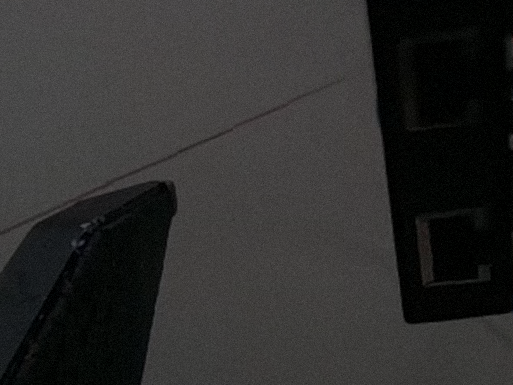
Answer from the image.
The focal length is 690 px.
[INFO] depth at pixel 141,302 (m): 0.090
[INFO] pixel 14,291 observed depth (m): 0.071
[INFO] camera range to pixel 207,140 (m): 0.375
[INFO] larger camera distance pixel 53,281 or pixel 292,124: pixel 292,124
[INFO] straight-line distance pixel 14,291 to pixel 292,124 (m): 0.368
